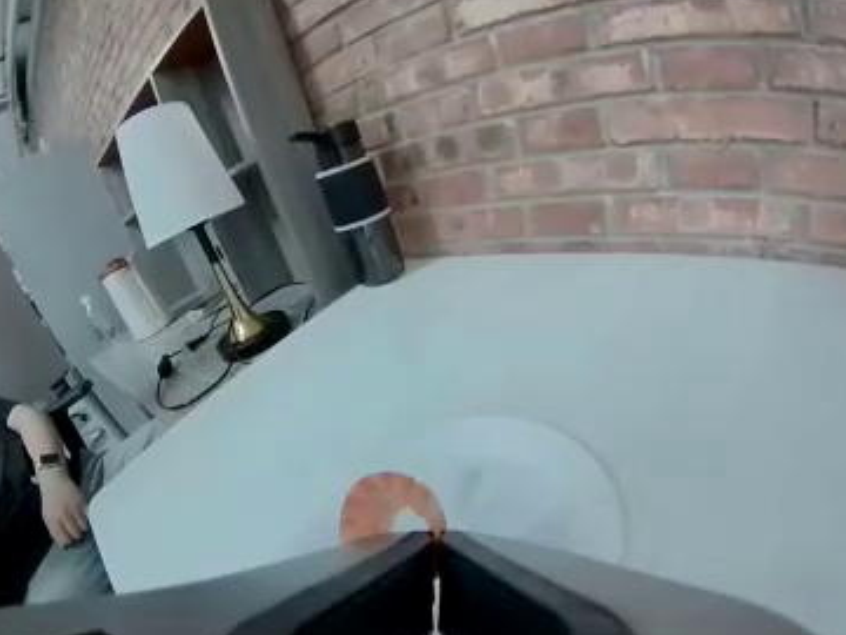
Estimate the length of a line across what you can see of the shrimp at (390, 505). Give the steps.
Actual span ≈ 3.5 cm
Opposite edges: (341, 511), (437, 501)
Span in pixels = √((437 − 341)² + (511 − 501)²) = 97 px
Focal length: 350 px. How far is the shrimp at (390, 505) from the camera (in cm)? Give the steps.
Distance = focal length × actual span ÷ span in pixels = 350 × 3.5 ÷ 97 = 12.6 cm
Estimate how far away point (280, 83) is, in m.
0.473
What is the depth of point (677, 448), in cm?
19.0
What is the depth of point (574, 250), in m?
0.469
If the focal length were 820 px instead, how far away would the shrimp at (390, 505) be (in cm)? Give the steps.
Distance = focal length × actual span ÷ span in pixels = 820 × 3.5 ÷ 97 = 29.6 cm
